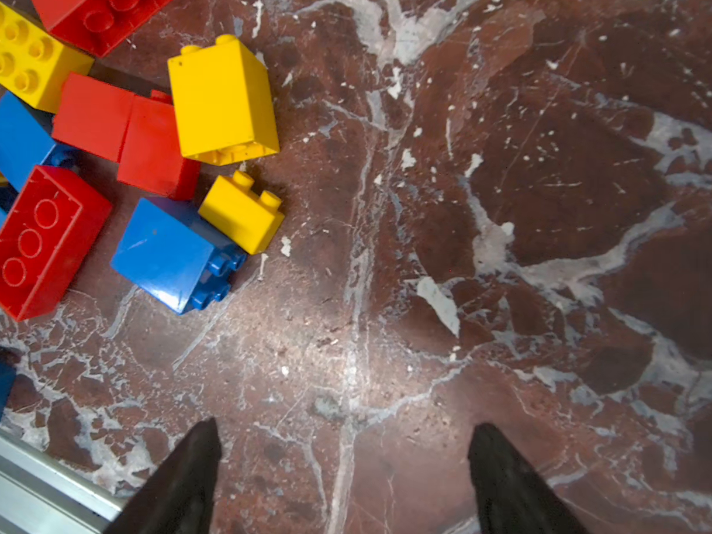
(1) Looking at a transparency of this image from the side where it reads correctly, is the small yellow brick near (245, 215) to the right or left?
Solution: left
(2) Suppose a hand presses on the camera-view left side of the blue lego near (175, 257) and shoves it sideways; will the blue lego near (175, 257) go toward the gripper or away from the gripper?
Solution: toward the gripper
